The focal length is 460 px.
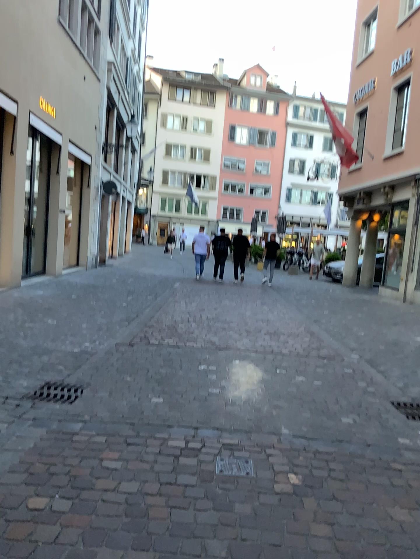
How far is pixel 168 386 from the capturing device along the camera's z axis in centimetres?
403

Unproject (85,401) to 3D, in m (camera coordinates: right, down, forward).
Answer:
(-0.96, 1.00, 3.61)

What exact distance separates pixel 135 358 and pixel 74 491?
8.39ft

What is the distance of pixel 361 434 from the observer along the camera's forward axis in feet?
10.9

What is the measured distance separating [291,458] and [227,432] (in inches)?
19.4

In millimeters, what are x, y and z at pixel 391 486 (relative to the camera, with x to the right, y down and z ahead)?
(1005, 1179, 2557)

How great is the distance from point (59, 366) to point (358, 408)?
109 inches

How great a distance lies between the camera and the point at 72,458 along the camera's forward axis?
263 cm

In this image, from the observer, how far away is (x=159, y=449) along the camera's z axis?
2801 mm

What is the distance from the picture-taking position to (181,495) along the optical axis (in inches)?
90.3

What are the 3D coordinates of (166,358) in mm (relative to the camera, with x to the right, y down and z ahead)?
(-449, 888, 4855)

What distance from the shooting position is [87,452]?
8.95 feet

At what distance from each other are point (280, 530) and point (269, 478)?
1.60ft

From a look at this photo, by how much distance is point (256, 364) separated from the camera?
4.80 meters

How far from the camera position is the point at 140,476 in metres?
2.47

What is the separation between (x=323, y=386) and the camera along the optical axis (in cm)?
433
